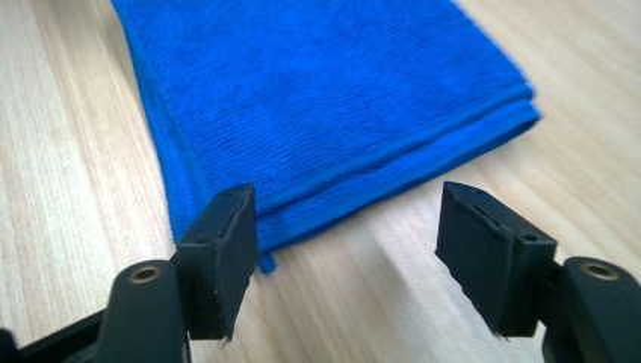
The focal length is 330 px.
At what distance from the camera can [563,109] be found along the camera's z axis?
0.164 meters

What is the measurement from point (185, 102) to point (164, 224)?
5.1 centimetres

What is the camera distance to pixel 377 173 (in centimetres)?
12.7

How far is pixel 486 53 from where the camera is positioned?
14.8 cm

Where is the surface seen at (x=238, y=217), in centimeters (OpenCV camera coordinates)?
(-1.9, 0.8, 7.8)

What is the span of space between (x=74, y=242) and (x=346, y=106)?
11.5 cm

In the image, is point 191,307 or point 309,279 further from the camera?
point 309,279

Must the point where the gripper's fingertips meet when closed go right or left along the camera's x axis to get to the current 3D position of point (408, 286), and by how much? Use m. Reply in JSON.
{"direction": "right", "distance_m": 0.024}

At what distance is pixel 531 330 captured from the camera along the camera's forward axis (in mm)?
72

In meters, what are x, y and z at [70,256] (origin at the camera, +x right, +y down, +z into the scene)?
(-0.088, 0.027, 0.115)

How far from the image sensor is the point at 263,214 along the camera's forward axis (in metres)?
0.119

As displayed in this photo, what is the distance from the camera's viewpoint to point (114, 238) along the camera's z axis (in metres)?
0.119

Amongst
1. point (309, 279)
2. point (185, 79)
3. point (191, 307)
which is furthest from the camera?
point (185, 79)

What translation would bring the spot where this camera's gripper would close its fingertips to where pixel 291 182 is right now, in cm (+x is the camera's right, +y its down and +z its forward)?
(-2.0, -0.6, 1.0)

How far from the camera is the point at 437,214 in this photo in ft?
0.437

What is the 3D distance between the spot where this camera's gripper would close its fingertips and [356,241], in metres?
0.022

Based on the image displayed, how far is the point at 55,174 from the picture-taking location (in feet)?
0.420

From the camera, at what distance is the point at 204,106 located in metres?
0.135

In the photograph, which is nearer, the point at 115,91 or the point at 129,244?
the point at 129,244

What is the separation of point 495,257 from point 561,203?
9.4 centimetres

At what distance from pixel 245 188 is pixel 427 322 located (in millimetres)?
79

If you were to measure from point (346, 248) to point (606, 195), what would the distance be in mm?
119

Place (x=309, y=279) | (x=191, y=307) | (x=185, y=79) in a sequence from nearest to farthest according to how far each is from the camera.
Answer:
(x=191, y=307)
(x=309, y=279)
(x=185, y=79)

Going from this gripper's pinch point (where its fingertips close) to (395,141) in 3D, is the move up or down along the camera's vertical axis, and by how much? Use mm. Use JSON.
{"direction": "up", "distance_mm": 23}

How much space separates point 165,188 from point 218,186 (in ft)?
0.118

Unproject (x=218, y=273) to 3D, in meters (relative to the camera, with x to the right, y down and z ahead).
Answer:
(-0.020, 0.018, 0.066)

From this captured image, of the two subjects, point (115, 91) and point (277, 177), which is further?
point (115, 91)
